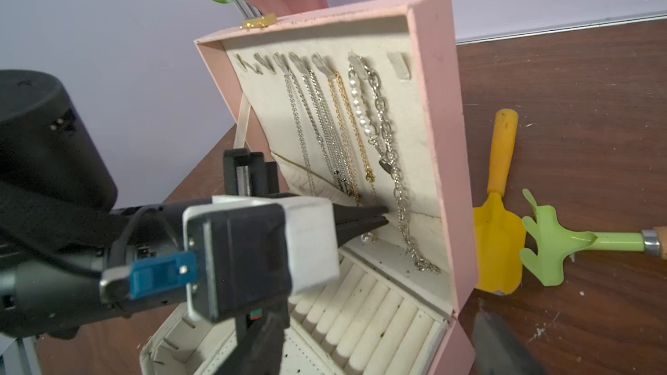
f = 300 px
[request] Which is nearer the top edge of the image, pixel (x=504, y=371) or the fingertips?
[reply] The fingertips.
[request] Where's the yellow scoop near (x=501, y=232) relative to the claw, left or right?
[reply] Right.
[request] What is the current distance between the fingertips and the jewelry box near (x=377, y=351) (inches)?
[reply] ~5.1 inches.
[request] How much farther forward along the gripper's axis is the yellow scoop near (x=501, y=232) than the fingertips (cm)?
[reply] ~16.0 centimeters.
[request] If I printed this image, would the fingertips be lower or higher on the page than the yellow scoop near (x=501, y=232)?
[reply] Lower.
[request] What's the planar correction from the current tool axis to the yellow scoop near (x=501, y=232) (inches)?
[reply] Right by 5.0 inches and down by 4.0 inches.
